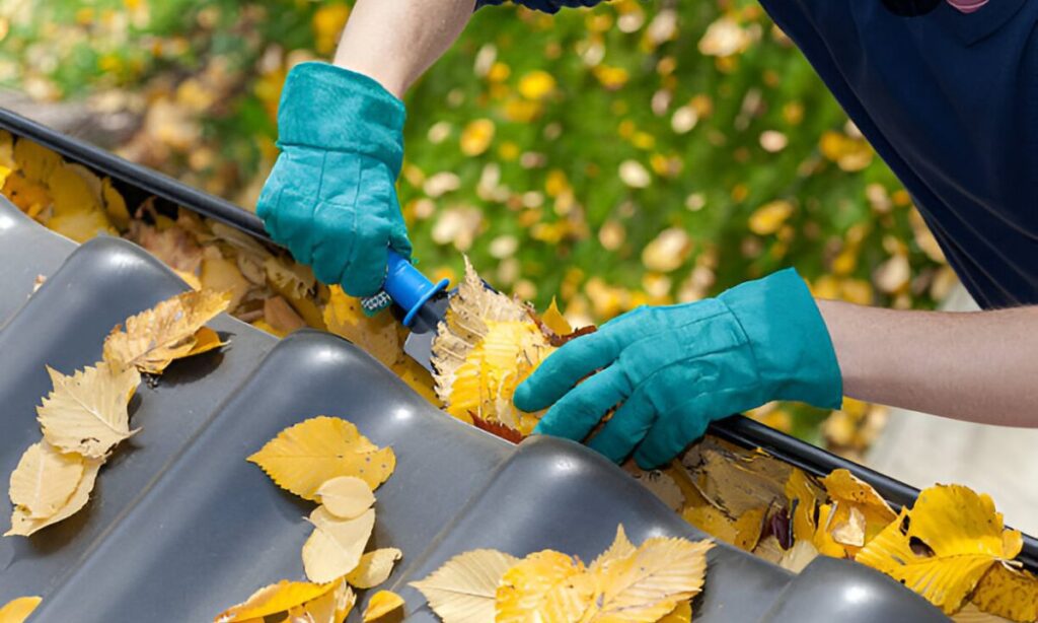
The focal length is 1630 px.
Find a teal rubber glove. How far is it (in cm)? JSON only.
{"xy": [686, 368], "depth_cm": 122.8}
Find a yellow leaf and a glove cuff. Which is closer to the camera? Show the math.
Yellow leaf: at (943, 545), depth ≈ 106.3 cm
Glove cuff: at (788, 339), depth ≈ 124.5 cm
Comparison: 106.3 < 124.5
Answer: yellow leaf
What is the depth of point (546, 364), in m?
1.186
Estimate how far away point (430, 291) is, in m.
1.257
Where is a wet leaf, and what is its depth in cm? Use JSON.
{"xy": [322, 456], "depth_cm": 109.1}
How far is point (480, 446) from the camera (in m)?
1.114
